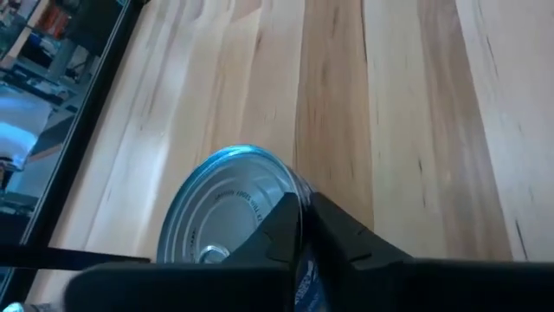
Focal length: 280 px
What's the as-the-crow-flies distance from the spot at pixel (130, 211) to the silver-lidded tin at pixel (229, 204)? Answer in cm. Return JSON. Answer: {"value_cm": 13.6}
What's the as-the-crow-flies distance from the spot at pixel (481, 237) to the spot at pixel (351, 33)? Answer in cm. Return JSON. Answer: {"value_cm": 11.4}
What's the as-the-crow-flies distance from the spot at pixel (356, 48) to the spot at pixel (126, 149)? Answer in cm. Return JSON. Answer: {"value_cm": 21.7}
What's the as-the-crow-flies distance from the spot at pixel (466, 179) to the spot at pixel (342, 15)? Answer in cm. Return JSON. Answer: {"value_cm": 11.2}
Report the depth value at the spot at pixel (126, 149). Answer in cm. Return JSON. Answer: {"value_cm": 25.6}
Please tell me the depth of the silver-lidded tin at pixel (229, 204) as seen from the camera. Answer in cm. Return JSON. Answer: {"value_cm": 12.2}
